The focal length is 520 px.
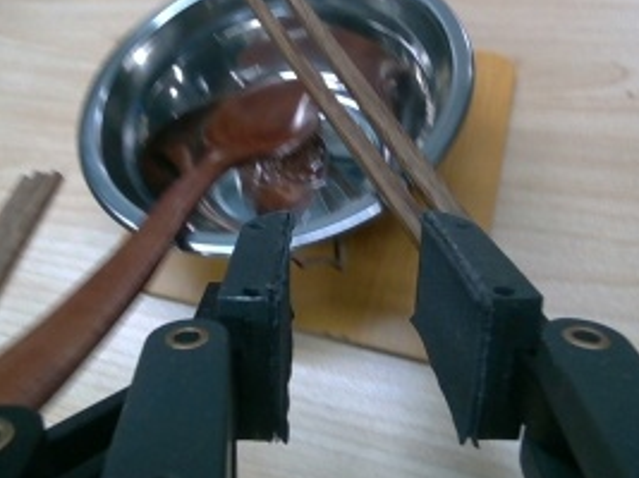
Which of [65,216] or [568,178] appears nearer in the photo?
[568,178]

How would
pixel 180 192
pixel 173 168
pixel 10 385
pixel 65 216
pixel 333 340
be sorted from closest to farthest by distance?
1. pixel 10 385
2. pixel 180 192
3. pixel 333 340
4. pixel 173 168
5. pixel 65 216

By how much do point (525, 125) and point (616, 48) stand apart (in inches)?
2.27

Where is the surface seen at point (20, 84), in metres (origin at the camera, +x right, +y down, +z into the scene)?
(-0.164, -0.085, 0.279)

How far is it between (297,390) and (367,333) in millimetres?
29

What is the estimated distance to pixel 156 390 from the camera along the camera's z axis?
60 millimetres

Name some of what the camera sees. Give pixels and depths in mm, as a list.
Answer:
- brown spoon [250,123]: 202 mm
- steel bowl [429,29]: 180 mm

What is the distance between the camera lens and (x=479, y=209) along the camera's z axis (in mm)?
191

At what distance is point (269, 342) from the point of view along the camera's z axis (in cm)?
7.6

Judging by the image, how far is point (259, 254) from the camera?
0.286 ft

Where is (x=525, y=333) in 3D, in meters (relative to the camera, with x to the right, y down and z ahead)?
(0.029, 0.013, 0.075)

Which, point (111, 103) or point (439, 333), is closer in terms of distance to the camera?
point (439, 333)

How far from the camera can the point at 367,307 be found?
178 mm

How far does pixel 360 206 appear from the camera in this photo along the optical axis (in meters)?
0.135

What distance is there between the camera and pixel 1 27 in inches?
12.24

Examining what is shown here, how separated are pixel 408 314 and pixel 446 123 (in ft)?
0.210

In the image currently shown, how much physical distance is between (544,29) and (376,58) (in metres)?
0.089

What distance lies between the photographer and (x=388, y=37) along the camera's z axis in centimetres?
19.9
